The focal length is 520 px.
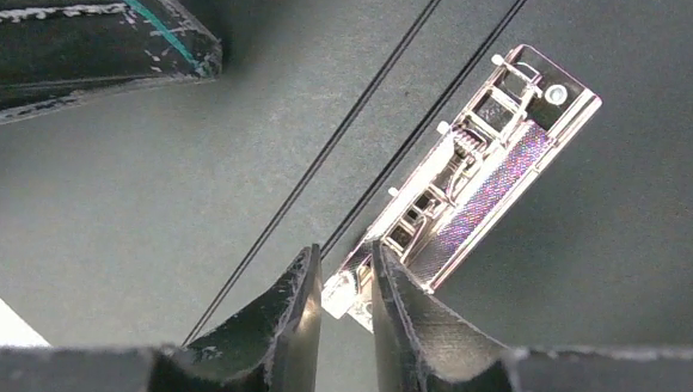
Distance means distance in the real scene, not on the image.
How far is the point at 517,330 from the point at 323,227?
70 millimetres

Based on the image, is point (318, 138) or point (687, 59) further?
point (318, 138)

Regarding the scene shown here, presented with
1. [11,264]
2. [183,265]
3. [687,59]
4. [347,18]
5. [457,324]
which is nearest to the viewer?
[457,324]

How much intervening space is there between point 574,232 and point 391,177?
2.24 inches

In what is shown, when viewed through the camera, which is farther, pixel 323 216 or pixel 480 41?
pixel 323 216

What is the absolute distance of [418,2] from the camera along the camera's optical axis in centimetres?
15.3

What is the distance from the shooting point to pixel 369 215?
16.8cm

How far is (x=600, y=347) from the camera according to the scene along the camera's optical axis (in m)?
0.15

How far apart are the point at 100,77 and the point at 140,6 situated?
22mm

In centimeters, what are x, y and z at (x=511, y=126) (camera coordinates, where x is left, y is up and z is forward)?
(-4.7, 2.0, 14.8)

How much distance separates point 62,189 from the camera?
0.20 metres

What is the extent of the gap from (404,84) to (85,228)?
5.37 inches

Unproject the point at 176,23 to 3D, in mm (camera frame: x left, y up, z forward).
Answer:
(50, 50, 151)

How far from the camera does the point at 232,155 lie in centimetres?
17.8

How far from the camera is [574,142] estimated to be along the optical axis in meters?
0.15

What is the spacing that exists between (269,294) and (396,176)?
7.2 cm

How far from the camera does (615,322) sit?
0.497 feet

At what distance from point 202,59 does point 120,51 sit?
26 mm

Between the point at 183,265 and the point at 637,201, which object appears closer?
the point at 637,201

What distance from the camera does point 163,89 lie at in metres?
0.18

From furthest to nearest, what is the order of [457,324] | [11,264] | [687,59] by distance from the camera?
[11,264] > [687,59] > [457,324]

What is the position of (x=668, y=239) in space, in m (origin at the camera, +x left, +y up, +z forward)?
(-0.091, -0.012, 0.144)

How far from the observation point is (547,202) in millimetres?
152
